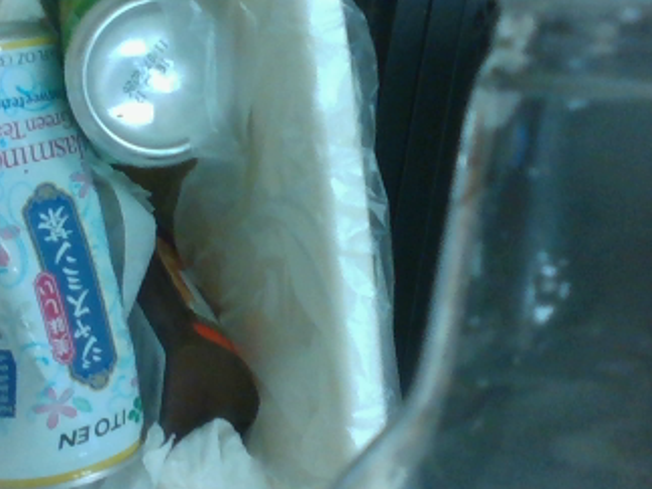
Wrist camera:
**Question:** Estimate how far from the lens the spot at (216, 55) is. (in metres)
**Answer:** 0.333 m

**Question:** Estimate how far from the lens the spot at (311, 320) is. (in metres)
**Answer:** 0.331 m

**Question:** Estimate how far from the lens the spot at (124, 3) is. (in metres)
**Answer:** 0.319 m

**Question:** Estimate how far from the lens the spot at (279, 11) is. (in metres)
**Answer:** 0.307 m

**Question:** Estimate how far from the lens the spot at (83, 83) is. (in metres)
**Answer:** 0.317 m

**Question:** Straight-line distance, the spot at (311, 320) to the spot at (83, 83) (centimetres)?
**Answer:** 8.8 cm

